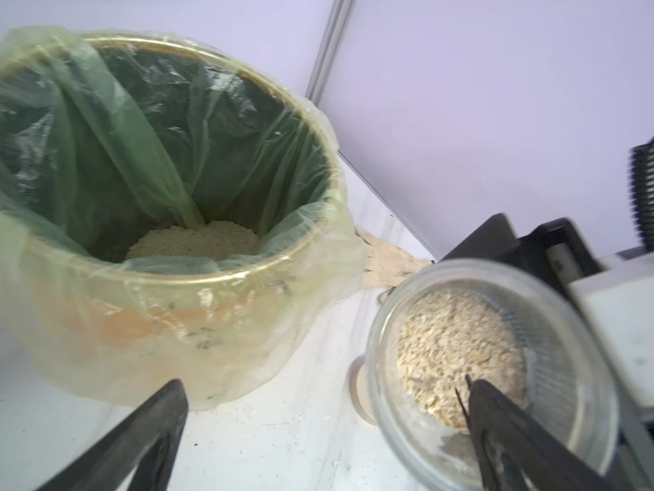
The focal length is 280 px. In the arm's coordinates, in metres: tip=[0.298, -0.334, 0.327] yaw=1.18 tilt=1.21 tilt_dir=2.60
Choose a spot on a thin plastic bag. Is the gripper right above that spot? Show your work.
Thin plastic bag: at (112, 134)
Where the gripper would land: (230, 466)
Offset right in the image ≈ -0.169 m
Offset up in the image ≈ 0.198 m
Image right, in the arm's axes = (cos(yaw), sin(yaw)) = (cos(1.18), sin(1.18)) = (0.381, 0.925)
Image up, in the arm's axes = (-sin(yaw), cos(yaw)) = (-0.925, 0.381)
Move = offset right × image right + offset up × image up = -0.169 × (0.381, 0.925) + 0.198 × (-0.925, 0.381) = (-0.248, -0.081) m
New position = tip + move = (0.298, -0.334) + (-0.248, -0.081) = (0.050, -0.415) m
Length of the move = √((-0.248)² + (-0.081)²) = 0.261 m
Lined up (within 0.02 m)? 0.261 ≥ 0.02, so no
